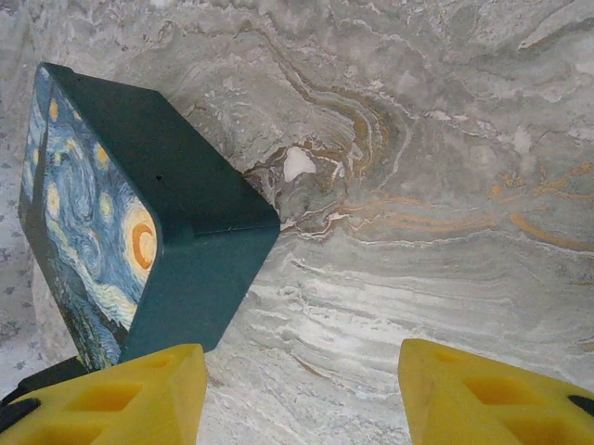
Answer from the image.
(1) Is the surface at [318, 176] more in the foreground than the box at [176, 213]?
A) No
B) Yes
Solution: A
